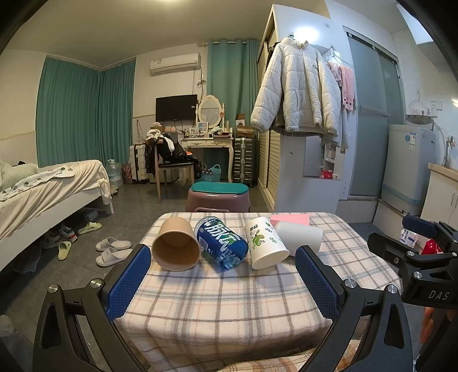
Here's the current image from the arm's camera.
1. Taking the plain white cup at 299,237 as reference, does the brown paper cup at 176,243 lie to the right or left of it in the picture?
Left
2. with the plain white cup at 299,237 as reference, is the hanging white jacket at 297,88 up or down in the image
Up
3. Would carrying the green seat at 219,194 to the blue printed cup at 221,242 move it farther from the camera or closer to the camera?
Closer
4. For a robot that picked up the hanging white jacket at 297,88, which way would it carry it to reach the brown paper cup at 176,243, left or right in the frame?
Left
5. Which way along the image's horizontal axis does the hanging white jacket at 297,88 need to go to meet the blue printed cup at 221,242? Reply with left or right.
Left
